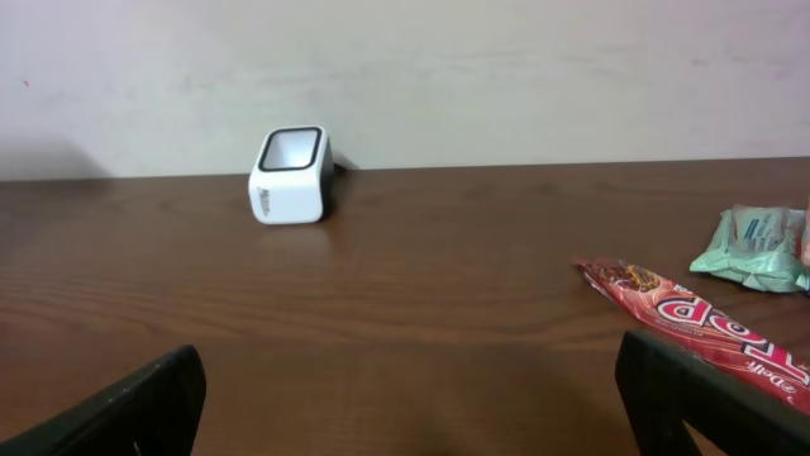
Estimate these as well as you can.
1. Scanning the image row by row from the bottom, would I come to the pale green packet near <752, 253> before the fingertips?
No
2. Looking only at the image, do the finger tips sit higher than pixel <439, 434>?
Yes
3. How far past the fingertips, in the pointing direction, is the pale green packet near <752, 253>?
8.8 inches
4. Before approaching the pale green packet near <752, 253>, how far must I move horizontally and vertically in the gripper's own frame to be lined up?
Right 11.3 inches, down 3.5 inches
